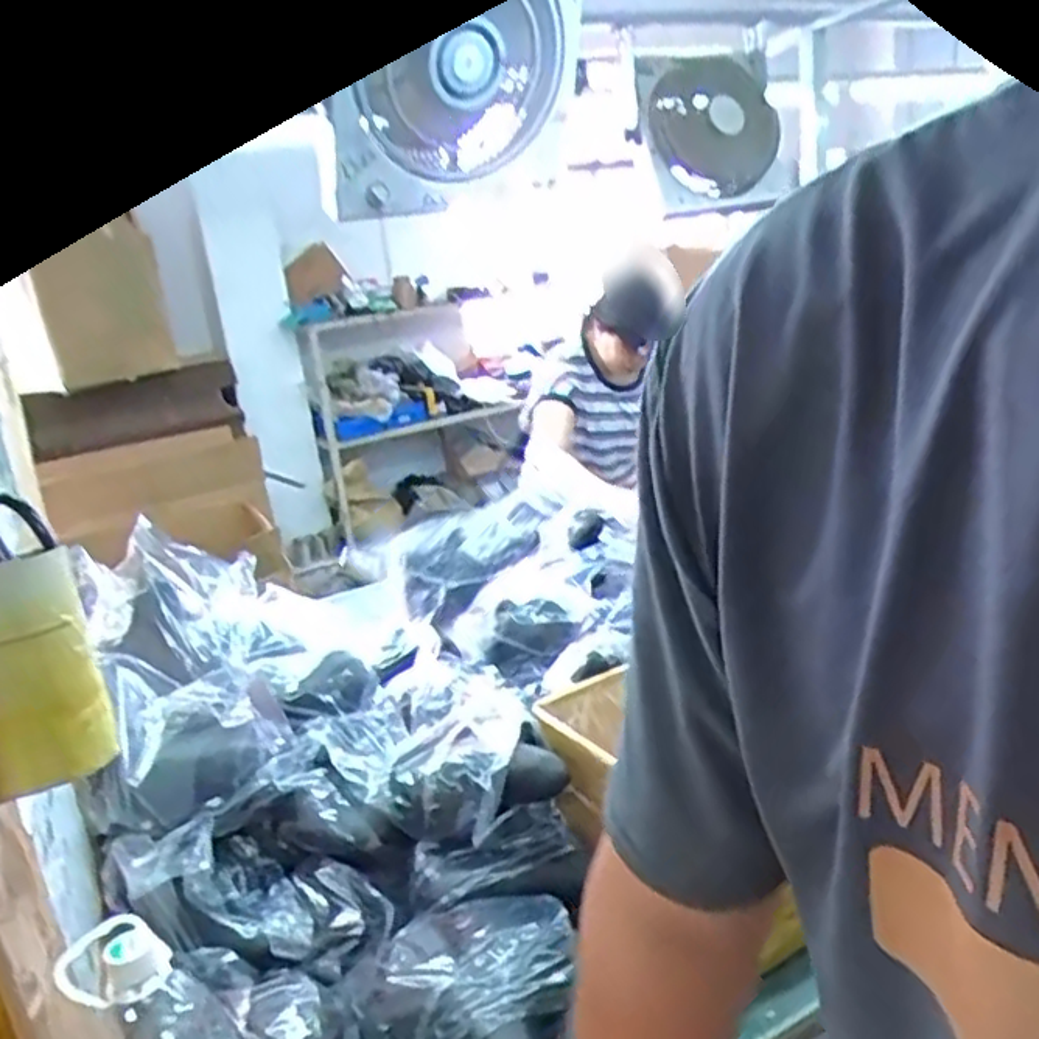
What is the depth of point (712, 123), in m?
1.622
